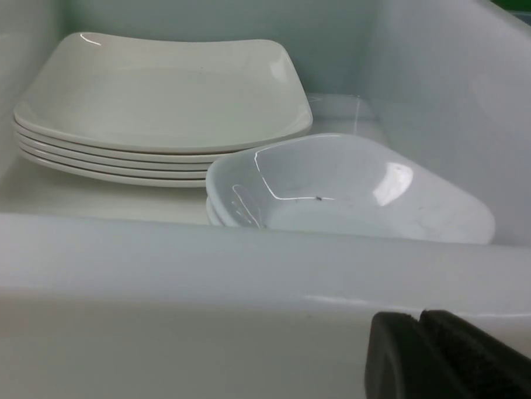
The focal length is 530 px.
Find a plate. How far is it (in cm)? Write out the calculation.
Pixel: (127, 94)
Opposite edges: (28, 89), (306, 100)
Size in the image = √((306 - 28)² + (100 - 89)²) = 278 px
True size ≈ 23.8 cm
Distance from the camera = focal length × true size / size in the image = 530 × 23.8 / 278 = 45.4 cm
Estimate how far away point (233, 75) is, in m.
0.517
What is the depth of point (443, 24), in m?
0.396
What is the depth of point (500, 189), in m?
0.308
